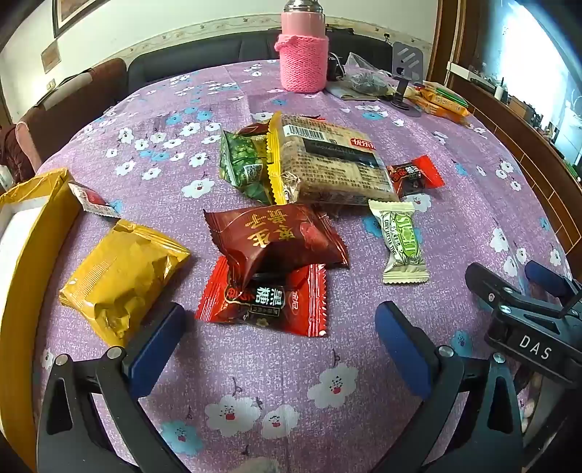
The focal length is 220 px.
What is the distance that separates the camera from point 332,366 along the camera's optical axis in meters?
0.096

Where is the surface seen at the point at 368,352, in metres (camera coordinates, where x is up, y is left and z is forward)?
(-0.058, -0.045, 0.099)

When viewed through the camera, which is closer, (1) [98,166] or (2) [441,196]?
(2) [441,196]

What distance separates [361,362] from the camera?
0.315 ft

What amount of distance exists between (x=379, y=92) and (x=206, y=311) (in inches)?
16.33

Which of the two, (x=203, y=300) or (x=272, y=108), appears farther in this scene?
(x=272, y=108)

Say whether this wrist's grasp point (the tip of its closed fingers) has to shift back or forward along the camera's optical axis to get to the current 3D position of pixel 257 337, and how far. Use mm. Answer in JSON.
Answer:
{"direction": "back", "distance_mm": 25}

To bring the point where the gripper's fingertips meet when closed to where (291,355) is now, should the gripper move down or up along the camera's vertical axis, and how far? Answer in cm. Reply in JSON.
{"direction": "down", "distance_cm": 2.2}

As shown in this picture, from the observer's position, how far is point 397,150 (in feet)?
0.665

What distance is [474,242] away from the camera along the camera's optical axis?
0.136 m

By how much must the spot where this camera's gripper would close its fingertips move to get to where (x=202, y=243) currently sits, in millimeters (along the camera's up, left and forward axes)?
(32, 50, 8)

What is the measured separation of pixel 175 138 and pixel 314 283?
22.6cm

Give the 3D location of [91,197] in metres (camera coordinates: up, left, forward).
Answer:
(0.036, 0.165, 0.142)

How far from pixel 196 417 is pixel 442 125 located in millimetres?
458

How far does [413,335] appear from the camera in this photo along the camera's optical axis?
0.073 meters

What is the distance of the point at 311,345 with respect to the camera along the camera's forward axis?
10.3cm

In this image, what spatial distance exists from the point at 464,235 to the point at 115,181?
0.335 m

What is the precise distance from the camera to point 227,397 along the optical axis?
0.086m

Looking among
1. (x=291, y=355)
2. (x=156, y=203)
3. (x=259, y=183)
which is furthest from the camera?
(x=156, y=203)

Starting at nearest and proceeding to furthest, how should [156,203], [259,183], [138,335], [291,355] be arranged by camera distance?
[138,335]
[291,355]
[259,183]
[156,203]

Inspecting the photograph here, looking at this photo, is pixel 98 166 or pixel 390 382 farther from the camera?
pixel 98 166

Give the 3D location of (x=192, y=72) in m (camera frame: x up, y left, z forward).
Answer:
(0.445, 0.235, 0.444)

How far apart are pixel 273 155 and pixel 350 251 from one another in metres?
0.077

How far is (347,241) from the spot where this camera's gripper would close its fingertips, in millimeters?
56

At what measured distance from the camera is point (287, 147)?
0.442 feet

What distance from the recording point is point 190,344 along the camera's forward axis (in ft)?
0.334

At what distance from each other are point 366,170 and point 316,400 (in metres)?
0.142
